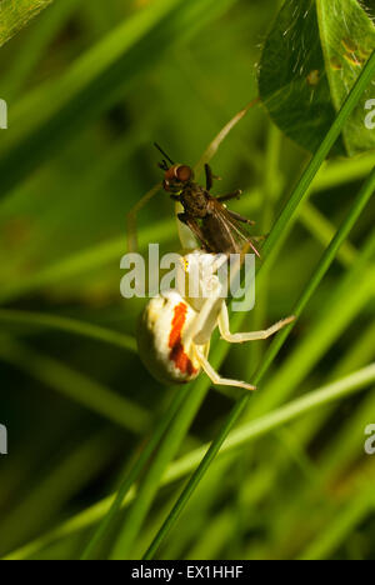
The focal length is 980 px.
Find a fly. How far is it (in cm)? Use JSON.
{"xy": [206, 210], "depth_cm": 7.1}
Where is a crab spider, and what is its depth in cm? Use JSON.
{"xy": [191, 326], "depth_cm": 7.0}
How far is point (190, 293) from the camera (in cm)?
7.3
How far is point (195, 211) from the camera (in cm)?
7.1
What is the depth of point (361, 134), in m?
0.065
